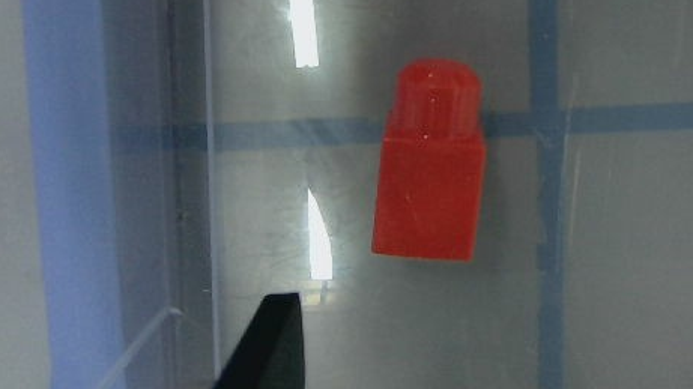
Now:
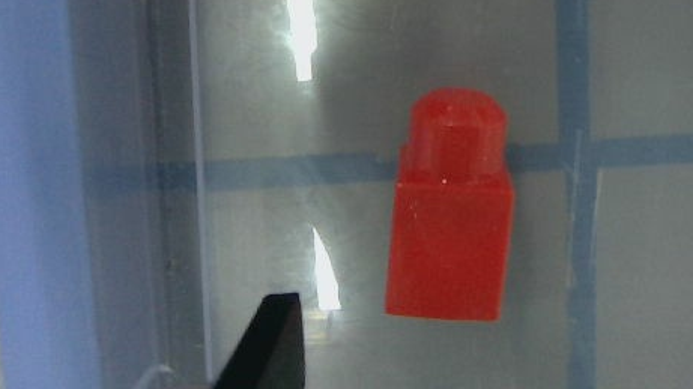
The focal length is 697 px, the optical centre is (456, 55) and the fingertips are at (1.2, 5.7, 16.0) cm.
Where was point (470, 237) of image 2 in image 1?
[446, 186]
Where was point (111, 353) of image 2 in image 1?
[131, 289]
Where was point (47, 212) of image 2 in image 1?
[79, 162]
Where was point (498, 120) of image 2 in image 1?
[473, 85]
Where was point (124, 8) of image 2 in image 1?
out of view
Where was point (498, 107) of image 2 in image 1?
[474, 74]
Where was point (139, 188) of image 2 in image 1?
[156, 147]
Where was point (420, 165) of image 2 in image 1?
[404, 123]
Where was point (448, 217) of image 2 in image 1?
[428, 168]
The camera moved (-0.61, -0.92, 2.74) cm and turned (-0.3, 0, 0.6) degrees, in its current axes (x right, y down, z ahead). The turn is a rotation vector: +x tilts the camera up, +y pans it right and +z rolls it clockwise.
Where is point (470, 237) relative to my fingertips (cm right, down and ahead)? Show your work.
Same point in image 1: (446, 186)
Lens distortion: small
With the camera's turn undone = (446, 186) rotated by (0.3, 0, -0.6) degrees = (447, 182)
Disparity in y = 182 - 237 = -55 px
Pixels from centre = 182 - 55 = 127 px
Depth = (focal length * move down - pixels from centre * move ahead) / disparity = (697 * (-0.92) - 127 * 2.74) / (-55) = (-641.24 - 347.98) / (-55) = -989.22 / (-55) = 18.0 cm
Right of the camera = (x - centre x) * depth / focal length = (470 - 456) * 18.0 / 697 = 0.4 cm
Down from the camera = (y - centre y) * depth / focal length = (237 - 55) * 18.0 / 697 = 4.7 cm
Offset = (right, down, depth) - fingertips = (0.4, 4.7, 18.0) - (1.2, 5.7, 16.0) = (-0.8, -1.0, 2.0) cm
Is that point where the fingertips would close? no
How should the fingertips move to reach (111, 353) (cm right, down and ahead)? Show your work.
Same point in image 1: (131, 289)
Lens distortion: small
With the camera's turn undone = (131, 289) rotated by (0.3, 0, -0.6) degrees = (134, 288)
Disparity in y = 288 - 353 = -65 px
Pixels from centre = 288 - 55 = 233 px
Depth = (focal length * move down - pixels from centre * move ahead) / disparity = (697 * (-0.92) - 233 * 2.74) / (-65) = (-641.24 - 638.42) / (-65) = -1279.66 / (-65) = 19.7 cm
Right of the camera = (x - centre x) * depth / focal length = (111 - 456) * 19.7 / 697 = -9.8 cm
Down from the camera = (y - centre y) * depth / focal length = (353 - 55) * 19.7 / 697 = 8.4 cm
Offset = (right, down, depth) - fingertips = (-9.8, 8.4, 19.7) - (1.2, 5.7, 16.0) = (-11.0, 2.7, 3.7) cm
Is that point where the fingertips would close? no
